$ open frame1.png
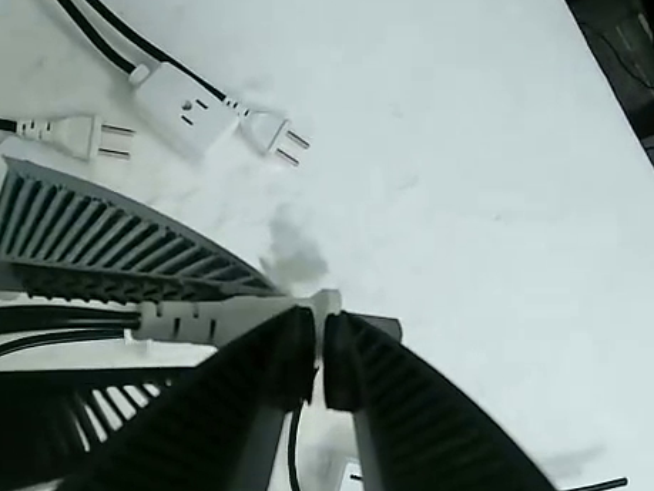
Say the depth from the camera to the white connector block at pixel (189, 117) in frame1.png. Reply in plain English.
Along the camera's viewing axis, the white connector block at pixel (189, 117) in frame1.png is 339 mm out.
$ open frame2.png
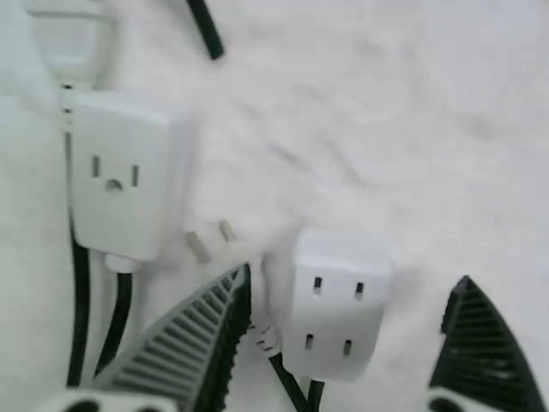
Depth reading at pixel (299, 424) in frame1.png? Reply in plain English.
The camera is separated from pixel (299, 424) in frame1.png by 333 mm.
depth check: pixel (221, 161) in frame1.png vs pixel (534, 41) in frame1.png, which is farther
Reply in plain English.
Between pixel (221, 161) in frame1.png and pixel (534, 41) in frame1.png, the more distant from the lens is pixel (534, 41) in frame1.png.
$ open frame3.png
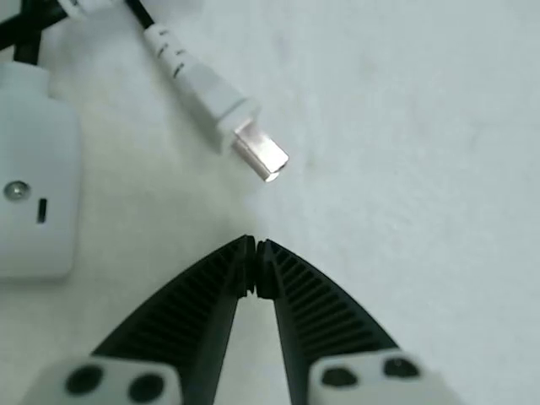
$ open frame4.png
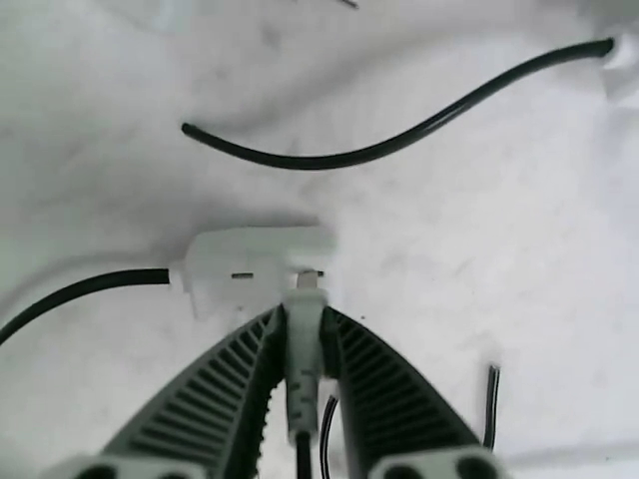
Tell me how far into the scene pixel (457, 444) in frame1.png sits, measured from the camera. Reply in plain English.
The z-distance from the camera to pixel (457, 444) in frame1.png is 89 mm.
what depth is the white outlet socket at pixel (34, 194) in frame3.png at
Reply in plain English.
The white outlet socket at pixel (34, 194) in frame3.png is at a depth of 96 mm.
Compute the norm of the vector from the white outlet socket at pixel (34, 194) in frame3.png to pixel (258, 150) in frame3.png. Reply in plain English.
The actual distance between the white outlet socket at pixel (34, 194) in frame3.png and pixel (258, 150) in frame3.png is close to 58 mm.
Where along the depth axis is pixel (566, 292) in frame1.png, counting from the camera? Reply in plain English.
The camera sees pixel (566, 292) in frame1.png at a depth of 401 mm.
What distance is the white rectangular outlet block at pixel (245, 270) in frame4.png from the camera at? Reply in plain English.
The estimated depth of the white rectangular outlet block at pixel (245, 270) in frame4.png from the camera is 146 mm.
